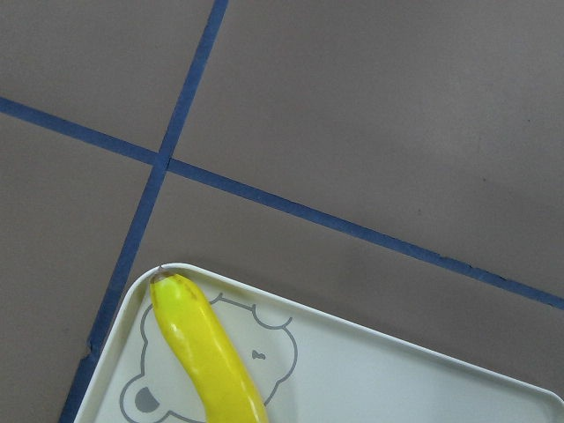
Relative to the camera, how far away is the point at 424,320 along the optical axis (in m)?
0.333

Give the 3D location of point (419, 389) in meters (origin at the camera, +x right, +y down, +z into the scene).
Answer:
(0.109, 0.139, 0.325)

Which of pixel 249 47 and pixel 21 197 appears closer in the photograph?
pixel 21 197

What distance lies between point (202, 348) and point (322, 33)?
25.7 centimetres

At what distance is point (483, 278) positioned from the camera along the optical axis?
0.351 metres

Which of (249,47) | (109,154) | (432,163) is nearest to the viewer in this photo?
(109,154)

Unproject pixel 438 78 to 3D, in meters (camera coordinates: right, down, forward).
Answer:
(0.136, -0.118, 0.358)

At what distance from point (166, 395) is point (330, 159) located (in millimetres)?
208

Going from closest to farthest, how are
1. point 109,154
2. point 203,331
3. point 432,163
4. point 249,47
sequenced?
point 203,331 → point 109,154 → point 249,47 → point 432,163

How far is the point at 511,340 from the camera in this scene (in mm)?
352

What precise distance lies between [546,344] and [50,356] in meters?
0.396

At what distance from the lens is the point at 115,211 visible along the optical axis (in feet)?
0.927

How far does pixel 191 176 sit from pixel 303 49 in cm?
13.7

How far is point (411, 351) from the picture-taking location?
1.058 ft

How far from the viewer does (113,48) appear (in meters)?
0.292

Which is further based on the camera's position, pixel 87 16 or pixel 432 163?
pixel 432 163

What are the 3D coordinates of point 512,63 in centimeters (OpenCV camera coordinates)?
(21.4, -14.1, 38.1)

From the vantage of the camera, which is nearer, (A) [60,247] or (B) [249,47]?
(A) [60,247]

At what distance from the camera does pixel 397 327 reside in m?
0.326

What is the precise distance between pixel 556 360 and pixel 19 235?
0.441 m

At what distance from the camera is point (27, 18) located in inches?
11.02

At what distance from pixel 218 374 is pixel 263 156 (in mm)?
157

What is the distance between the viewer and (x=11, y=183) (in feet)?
0.879
